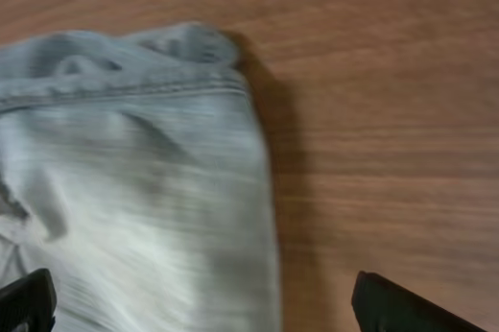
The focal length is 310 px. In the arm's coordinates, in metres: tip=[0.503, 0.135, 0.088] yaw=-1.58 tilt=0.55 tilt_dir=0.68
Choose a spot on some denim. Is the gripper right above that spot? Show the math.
Denim: pixel (86, 153)
Going straight down, the gripper lands at: (254, 245)
Error right in the picture ≈ -0.077 m
Error up in the picture ≈ 0.043 m
Picture right, in the arm's axes = (cos(yaw), sin(yaw)) = (cos(-1.58), sin(-1.58)) = (-0.009, -1.000)
Picture up, in the arm's axes = (-sin(yaw), cos(yaw)) = (1.000, -0.009)
Move = error right × picture right + error up × picture up = -0.077 × (-0.009, -1.000) + 0.043 × (1.000, -0.009) = (0.044, 0.077) m
New position = tip + move = (0.503, 0.135) + (0.044, 0.077) = (0.547, 0.212) m
Length of the move = √(0.044² + 0.077²) = 0.089 m
Lined up (within 0.02 m)? 0.089 ≥ 0.02, so no
